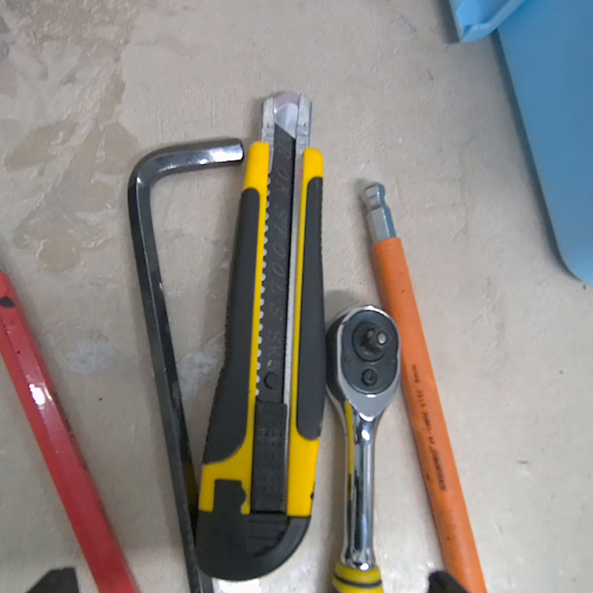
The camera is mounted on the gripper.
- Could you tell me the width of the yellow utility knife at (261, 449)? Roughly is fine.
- Roughly 3cm.
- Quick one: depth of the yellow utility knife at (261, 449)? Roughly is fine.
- About 14cm.
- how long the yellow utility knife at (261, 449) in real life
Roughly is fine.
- It comes to about 16cm.
